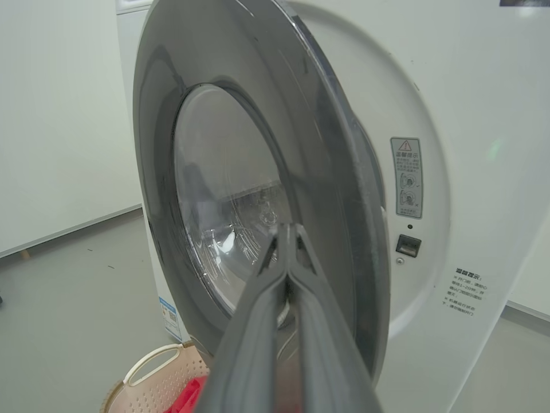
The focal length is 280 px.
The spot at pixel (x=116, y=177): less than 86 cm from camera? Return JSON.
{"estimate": false}
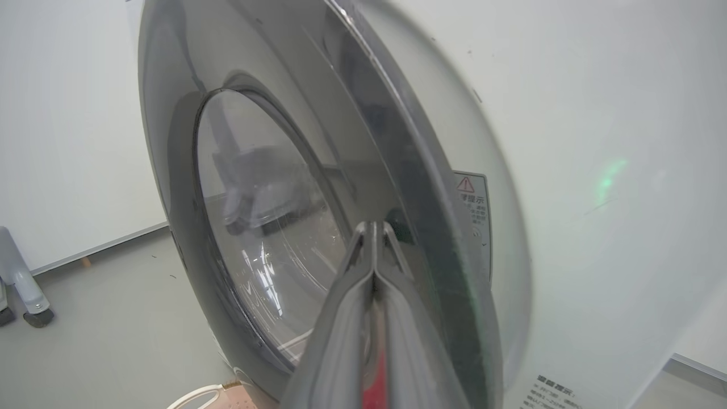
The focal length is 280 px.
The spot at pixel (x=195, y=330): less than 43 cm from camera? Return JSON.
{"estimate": false}
